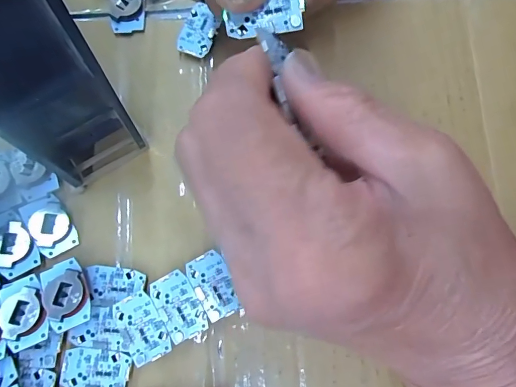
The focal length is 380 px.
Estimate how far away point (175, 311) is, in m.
0.167
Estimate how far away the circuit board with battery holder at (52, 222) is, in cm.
18.2
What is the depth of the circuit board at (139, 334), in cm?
16.8
